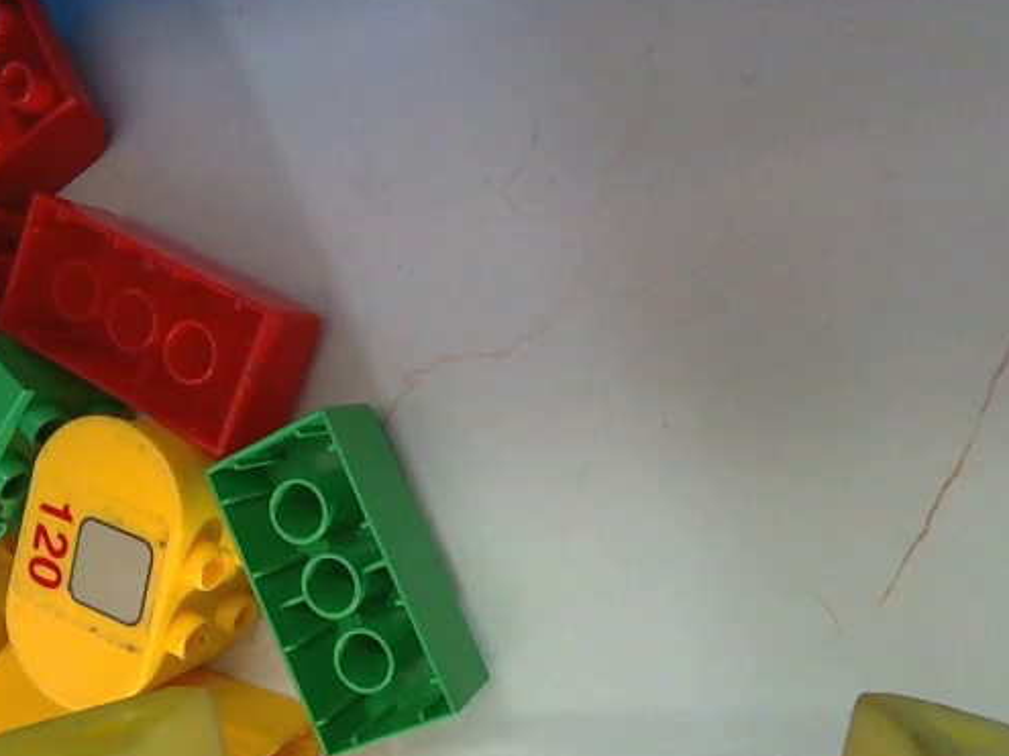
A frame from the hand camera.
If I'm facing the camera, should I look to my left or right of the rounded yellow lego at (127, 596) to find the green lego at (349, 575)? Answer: left
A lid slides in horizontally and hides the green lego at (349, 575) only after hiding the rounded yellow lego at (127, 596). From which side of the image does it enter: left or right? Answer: left
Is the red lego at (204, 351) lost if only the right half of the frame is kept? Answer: yes
